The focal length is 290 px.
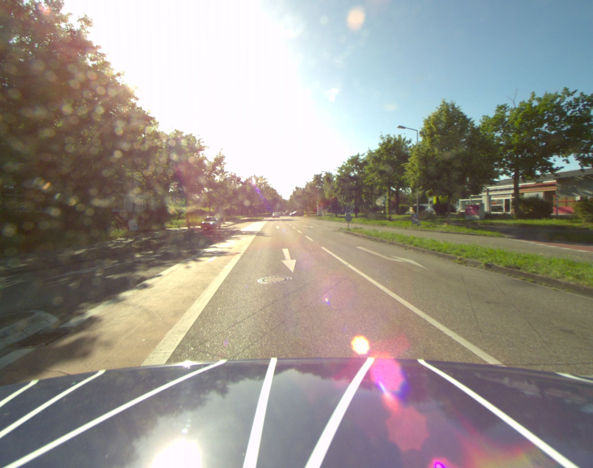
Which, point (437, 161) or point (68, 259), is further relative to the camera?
point (437, 161)

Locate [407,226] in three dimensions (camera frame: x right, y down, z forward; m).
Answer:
(9.40, -0.67, 25.71)

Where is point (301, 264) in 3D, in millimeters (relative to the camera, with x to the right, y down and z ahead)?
(85, 948, 9144)

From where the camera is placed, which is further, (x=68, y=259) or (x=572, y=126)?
(x=572, y=126)

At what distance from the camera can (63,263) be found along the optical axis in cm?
1021

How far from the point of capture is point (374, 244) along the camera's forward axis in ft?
46.9

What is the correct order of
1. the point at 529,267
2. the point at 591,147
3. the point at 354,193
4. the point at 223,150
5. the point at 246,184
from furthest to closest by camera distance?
the point at 246,184
the point at 354,193
the point at 223,150
the point at 591,147
the point at 529,267

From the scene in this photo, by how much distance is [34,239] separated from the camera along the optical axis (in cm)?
1255

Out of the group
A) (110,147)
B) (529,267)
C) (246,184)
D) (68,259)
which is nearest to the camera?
(529,267)

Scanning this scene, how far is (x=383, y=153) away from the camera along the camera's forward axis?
31512 mm

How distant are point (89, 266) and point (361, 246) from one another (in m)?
11.2

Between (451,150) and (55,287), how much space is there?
23830 millimetres

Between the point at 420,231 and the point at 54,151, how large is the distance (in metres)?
22.9

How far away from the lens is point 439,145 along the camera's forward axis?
21159 mm

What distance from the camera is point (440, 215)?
1511 inches

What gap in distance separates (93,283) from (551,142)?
29.6m

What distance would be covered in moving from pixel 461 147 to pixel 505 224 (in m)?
7.25

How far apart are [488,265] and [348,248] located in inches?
222

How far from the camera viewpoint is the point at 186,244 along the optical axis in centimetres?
1699

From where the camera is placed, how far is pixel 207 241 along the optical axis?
61.2 feet

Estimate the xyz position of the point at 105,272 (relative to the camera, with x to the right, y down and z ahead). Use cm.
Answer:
(-622, 125, 887)

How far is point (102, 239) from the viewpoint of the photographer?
56.2 feet

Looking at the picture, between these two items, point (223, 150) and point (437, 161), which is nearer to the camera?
point (437, 161)
